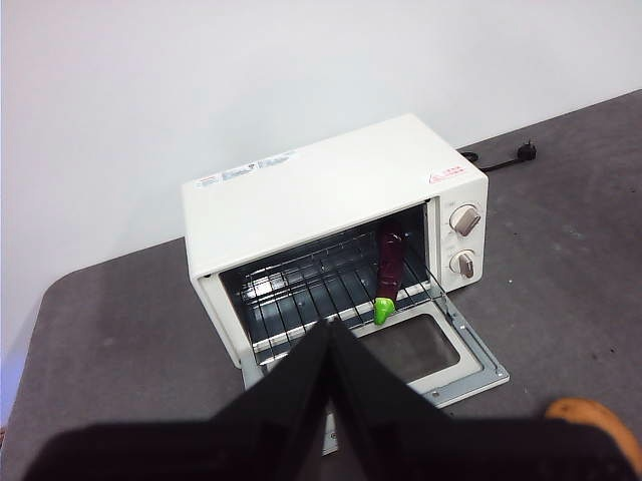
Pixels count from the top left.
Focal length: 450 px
### How far is the open door at (441, 347) from where the picture was taken, in centimeters? Number only.
61.4

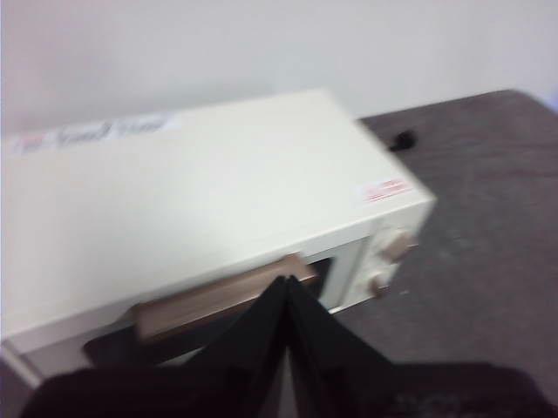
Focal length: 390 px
### How far is the spot at (474, 108) from where the picture was taken, in centimeters? Number only.
91.2

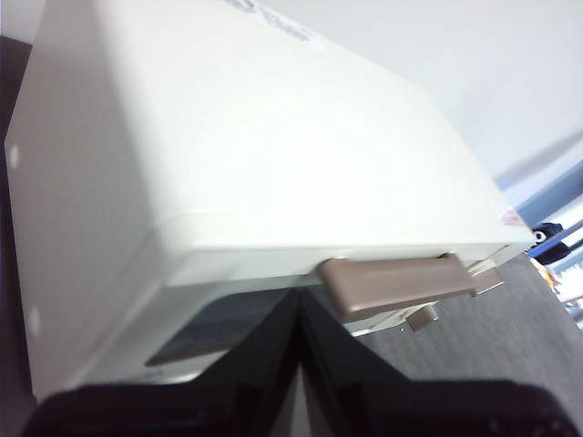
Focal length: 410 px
### How far is the bar handle at (396, 285) from where the picture was taken, in centimeters? Number only.
21.1

